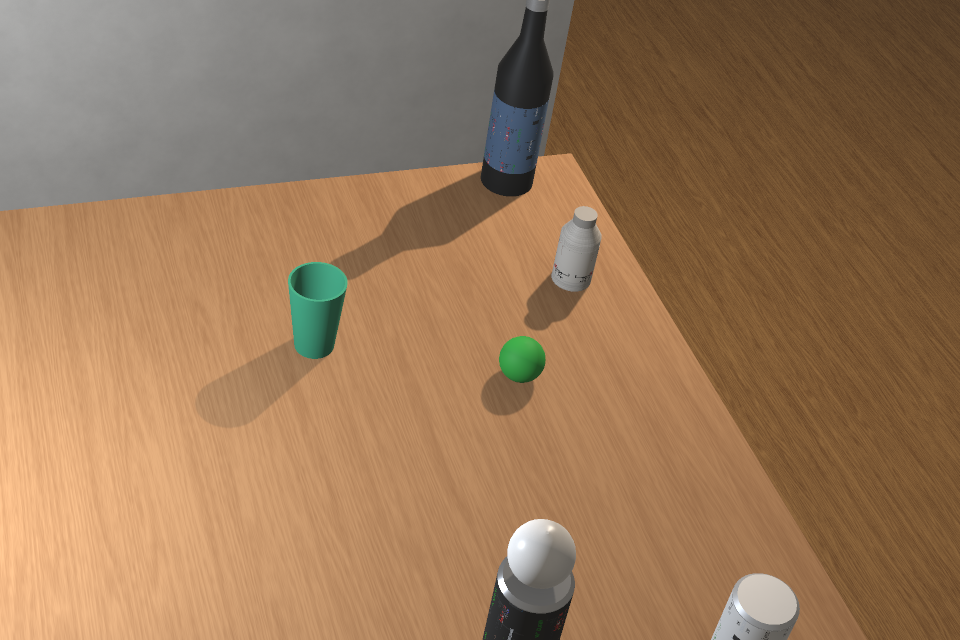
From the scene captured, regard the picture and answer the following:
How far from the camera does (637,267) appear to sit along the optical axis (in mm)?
1809

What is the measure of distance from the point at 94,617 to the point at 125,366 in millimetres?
346

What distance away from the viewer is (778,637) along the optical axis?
1269 mm

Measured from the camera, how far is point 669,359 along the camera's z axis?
66.33 inches

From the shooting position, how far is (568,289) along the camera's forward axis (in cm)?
175.5

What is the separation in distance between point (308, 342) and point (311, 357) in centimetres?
2.7

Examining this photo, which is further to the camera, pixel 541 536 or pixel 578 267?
pixel 578 267

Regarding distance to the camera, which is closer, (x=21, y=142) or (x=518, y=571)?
(x=518, y=571)

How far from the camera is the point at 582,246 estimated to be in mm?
1704

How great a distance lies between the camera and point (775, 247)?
3.244 metres

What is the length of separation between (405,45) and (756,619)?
3.253 feet

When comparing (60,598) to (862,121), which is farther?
(862,121)

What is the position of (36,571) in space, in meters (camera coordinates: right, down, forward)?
(-0.448, 0.254, 1.341)

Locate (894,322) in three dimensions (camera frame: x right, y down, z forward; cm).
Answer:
(96.5, 0.6, 309.4)

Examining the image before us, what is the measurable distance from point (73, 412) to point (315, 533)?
0.319 metres

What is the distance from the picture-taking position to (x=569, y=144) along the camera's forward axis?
3450 mm

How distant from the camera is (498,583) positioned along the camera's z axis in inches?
43.67
